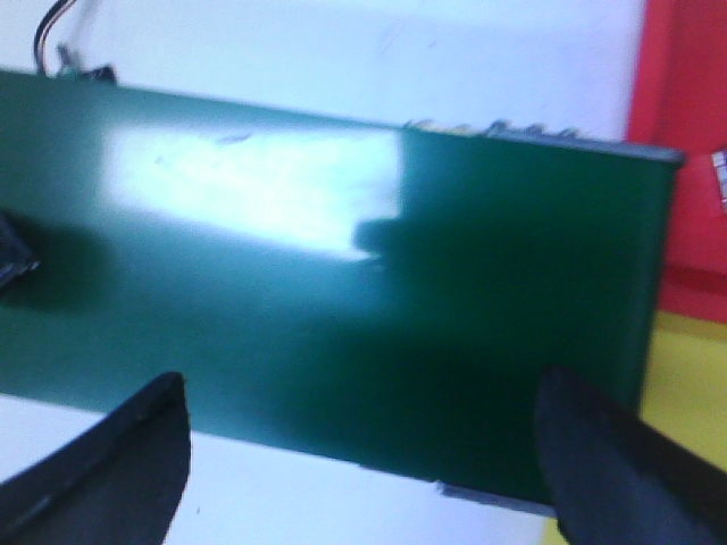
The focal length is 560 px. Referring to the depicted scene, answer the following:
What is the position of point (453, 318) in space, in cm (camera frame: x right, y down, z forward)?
(3.9, 2.5, 23.2)

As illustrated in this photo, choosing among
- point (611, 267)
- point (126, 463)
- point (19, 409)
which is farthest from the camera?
point (19, 409)

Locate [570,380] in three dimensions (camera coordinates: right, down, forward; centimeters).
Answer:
(3.9, 2.3, 10.5)

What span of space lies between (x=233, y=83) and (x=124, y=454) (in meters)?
0.26

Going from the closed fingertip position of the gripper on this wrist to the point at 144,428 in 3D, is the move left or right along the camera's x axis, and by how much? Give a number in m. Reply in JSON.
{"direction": "left", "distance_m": 0.038}

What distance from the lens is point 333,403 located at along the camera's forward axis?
0.24m

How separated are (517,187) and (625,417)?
14.8 cm

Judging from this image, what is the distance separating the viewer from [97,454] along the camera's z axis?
0.08m

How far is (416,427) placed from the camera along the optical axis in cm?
23.5

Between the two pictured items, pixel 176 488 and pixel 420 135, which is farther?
pixel 420 135

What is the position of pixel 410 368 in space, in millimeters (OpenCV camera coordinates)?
(21, 46, 234)

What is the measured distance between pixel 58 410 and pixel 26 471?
27.9cm

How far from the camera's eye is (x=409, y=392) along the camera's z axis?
0.23 m

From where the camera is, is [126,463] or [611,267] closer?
[126,463]

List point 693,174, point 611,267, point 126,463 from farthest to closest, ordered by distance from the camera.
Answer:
point 693,174, point 611,267, point 126,463

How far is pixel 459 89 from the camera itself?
0.30 metres

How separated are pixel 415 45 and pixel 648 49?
0.367 ft

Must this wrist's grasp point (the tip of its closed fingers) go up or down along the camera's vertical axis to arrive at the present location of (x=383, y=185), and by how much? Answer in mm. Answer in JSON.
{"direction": "up", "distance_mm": 62}

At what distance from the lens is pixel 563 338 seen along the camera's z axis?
23.0 cm

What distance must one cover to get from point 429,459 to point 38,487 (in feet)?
0.61

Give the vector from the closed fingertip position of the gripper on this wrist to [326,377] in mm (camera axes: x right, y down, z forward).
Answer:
(-17, 18, 120)

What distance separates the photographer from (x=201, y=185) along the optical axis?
237mm

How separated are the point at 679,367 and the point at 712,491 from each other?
0.25m

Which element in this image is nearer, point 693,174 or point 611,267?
point 611,267

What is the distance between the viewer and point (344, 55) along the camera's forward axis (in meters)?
0.30

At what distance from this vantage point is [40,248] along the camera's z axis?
242mm

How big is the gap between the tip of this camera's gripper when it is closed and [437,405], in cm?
12.5
